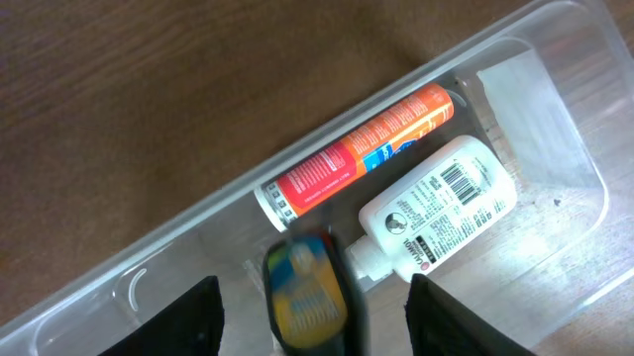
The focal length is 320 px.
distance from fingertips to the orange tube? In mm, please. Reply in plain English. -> The distance from the fingertips to the orange tube is 122 mm.
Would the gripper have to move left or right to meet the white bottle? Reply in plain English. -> The white bottle is positioned to the gripper's right.
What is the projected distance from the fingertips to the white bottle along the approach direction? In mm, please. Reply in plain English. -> The approach-axis offset between the TCP and the white bottle is 106 mm.
